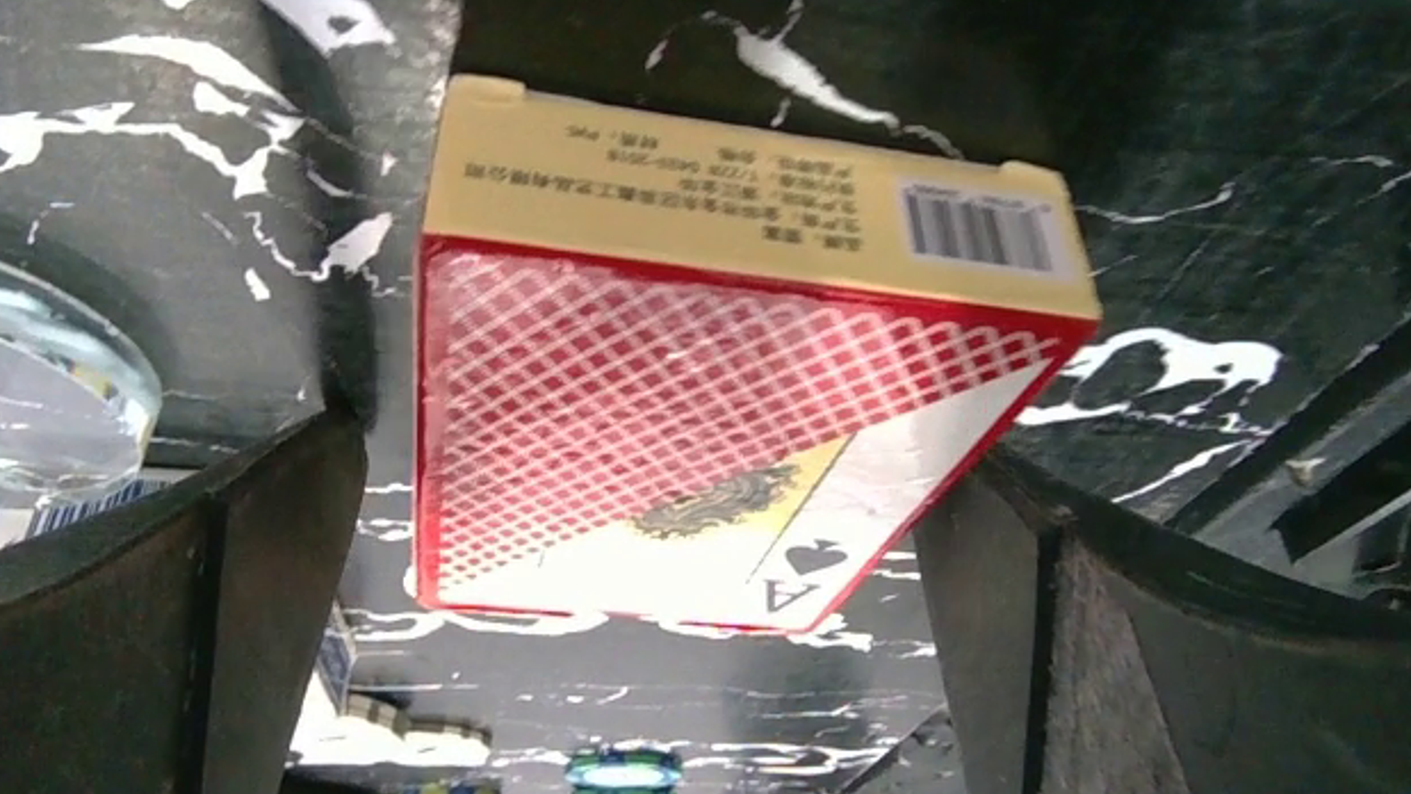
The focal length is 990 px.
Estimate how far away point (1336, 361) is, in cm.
13.7
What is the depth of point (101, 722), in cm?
8.3
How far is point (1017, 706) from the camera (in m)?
0.101
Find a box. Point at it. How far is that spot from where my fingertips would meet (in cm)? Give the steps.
Where the fingertips would meet: pixel (626, 431), depth ≈ 14.9 cm
Box: pixel (746, 316), depth ≈ 9.2 cm
Ahead = object depth − fingertip depth = 9.2 − 14.9 = -5.7 cm
Right of the fingertips ≈ 1.4 cm
Down from the fingertips ≈ -1.7 cm
Total distance = √(ahead² + right² + down²) = √((-5.7)² + 1.4² + (-1.7)²) = 6.1 cm
